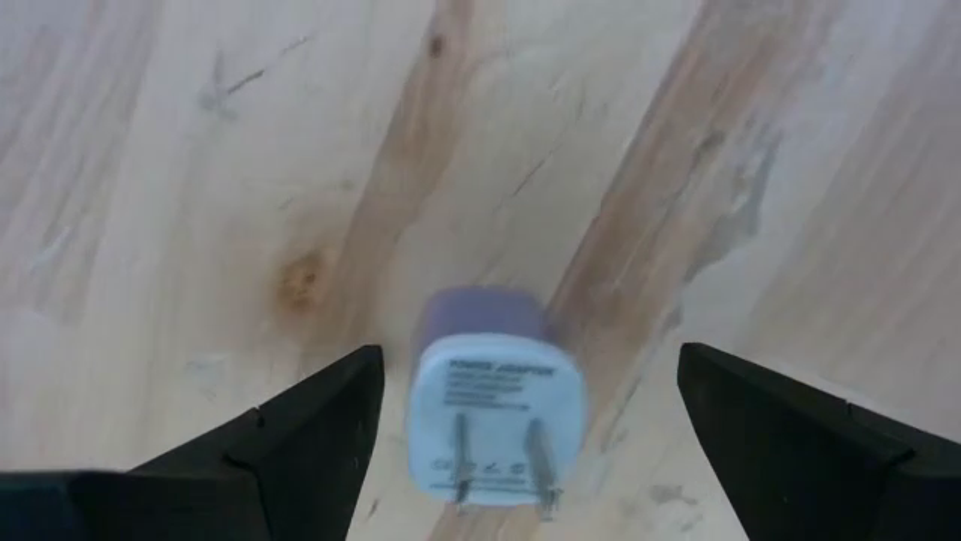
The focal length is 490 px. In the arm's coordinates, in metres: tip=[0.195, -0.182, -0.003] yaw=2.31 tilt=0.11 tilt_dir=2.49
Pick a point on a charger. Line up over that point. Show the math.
Charger: at (499, 395)
Spot straight below the gripper: (529, 360)
Offset right in the image ≈ -0.010 m
Offset up in the image ≈ 0.011 m (as if seen from straight overhead; perspective puts the point's pixel below the landing spot)
Image right, in the arm's axes = (cos(yaw), sin(yaw)) = (cos(2.31), sin(2.31)) = (-0.674, 0.739)
Image up, in the arm's axes = (-sin(yaw), cos(yaw)) = (-0.739, -0.674)
Move = offset right * image right + offset up * image up = -0.010 * (-0.674, 0.739) + 0.011 * (-0.739, -0.674) = (-0.001, -0.015) m
New position = tip + move = (0.195, -0.182) + (-0.001, -0.015) = (0.194, -0.197) m
Length of the move = sqrt((-0.001)^2 + (-0.015)^2) = 0.015 m
Lined up before the move (within 0.02 m)? 0.015 < 0.02, so yes
